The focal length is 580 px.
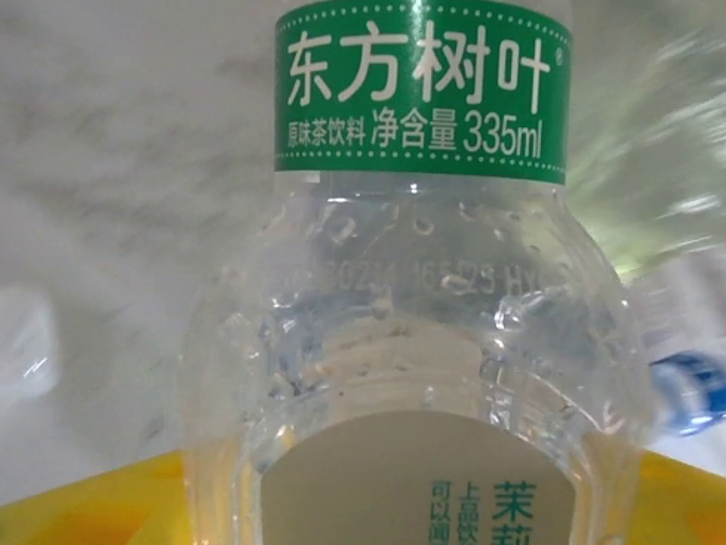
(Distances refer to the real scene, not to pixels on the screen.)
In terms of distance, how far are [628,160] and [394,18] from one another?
136 mm

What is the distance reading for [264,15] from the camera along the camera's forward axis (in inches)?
19.30

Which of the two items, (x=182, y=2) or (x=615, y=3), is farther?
(x=182, y=2)

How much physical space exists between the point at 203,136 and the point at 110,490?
37.7cm

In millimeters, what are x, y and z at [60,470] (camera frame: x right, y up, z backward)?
(-158, -103, -308)

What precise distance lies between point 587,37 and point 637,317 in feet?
1.326

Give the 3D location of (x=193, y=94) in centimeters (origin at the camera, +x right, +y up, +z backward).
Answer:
(-12.3, 13.0, -43.4)

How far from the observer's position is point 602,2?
6.73 inches

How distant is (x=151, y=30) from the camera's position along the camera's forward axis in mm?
442

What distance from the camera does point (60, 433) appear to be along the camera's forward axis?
315mm

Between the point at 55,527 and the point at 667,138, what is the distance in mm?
184

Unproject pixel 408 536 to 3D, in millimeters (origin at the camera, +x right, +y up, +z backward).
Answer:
(5, -28, -59)

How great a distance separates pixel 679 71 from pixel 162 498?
0.171m

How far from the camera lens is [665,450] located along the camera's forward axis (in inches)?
18.44

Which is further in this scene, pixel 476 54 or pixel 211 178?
pixel 211 178

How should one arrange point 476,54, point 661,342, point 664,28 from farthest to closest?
point 661,342, point 664,28, point 476,54

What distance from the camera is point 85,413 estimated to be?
0.323m

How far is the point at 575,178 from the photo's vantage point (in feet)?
0.693

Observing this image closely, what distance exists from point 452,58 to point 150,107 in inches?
15.01

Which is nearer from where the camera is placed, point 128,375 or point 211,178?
point 128,375

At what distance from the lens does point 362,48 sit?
0.270 ft

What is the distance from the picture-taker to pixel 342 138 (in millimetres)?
84

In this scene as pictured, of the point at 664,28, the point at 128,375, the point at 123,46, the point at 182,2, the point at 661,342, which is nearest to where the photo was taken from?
the point at 664,28
